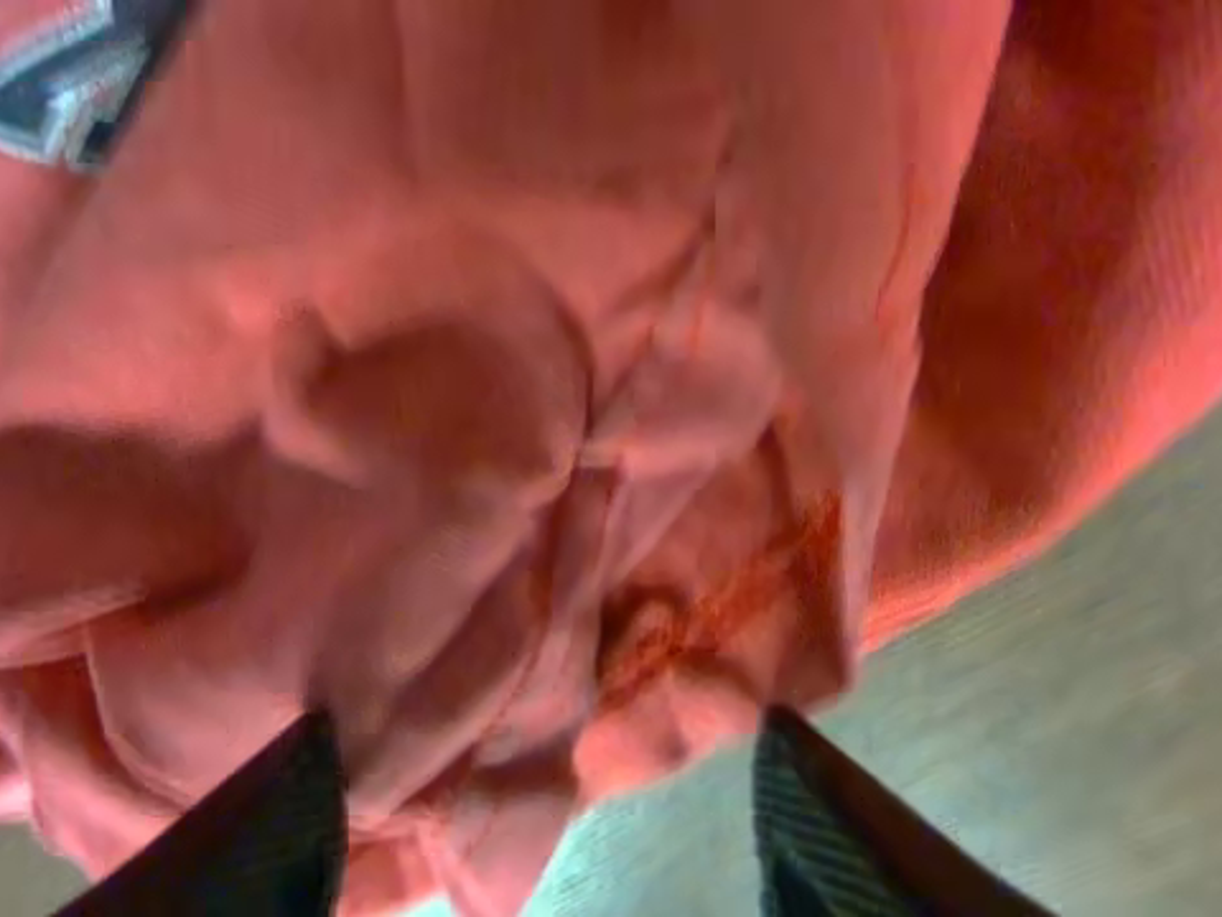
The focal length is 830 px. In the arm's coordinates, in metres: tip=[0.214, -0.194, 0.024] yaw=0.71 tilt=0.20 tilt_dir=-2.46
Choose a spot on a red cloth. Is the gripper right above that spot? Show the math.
Red cloth: at (571, 319)
Spot straight below the gripper: (560, 701)
Offset right in the picture ~ 0.000 m
Offset up in the picture ~ 0.048 m
Picture right, in the arm's axes = (cos(yaw), sin(yaw)) = (cos(0.71), sin(0.71)) = (0.758, 0.652)
Picture up, in the arm's axes = (-sin(yaw), cos(yaw)) = (-0.652, 0.758)
Move = offset right * picture right + offset up * picture up = 0.000 * (0.758, 0.652) + 0.048 * (-0.652, 0.758) = (-0.031, 0.036) m
Goal = tip + move = (0.214, -0.194) + (-0.031, 0.036) = (0.183, -0.158) m
Length of the move = sqrt((-0.031)**2 + 0.036**2) = 0.048 m
Lined up (within 0.02 m)? 0.048 >= 0.02, so no
